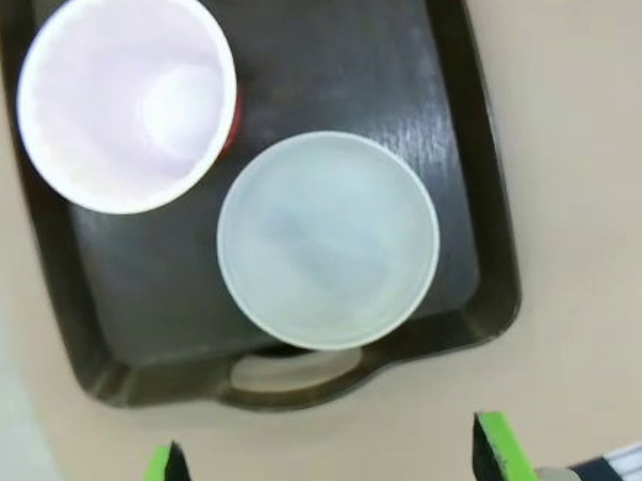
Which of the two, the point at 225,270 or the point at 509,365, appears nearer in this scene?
the point at 225,270

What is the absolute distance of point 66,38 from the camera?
0.20 meters

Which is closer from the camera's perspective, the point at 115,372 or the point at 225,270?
the point at 225,270

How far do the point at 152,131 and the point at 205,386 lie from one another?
160 mm

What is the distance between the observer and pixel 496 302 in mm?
308

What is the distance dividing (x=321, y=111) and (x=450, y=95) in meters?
0.08

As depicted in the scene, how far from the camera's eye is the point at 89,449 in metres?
0.34

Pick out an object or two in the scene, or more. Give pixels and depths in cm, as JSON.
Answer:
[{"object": "tray", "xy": [429, 67], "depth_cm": 29.9}]

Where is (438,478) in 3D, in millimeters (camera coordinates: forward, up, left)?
(351, -172, -86)

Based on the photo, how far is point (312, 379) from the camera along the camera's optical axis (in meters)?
0.31

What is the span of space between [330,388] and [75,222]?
0.19m

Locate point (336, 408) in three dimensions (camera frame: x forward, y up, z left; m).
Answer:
(0.341, -0.112, -0.011)

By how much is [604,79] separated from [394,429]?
0.933 feet

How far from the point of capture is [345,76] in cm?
30.0

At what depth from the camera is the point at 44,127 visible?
221mm

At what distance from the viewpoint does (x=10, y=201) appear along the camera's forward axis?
314 millimetres

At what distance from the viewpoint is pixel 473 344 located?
0.30m
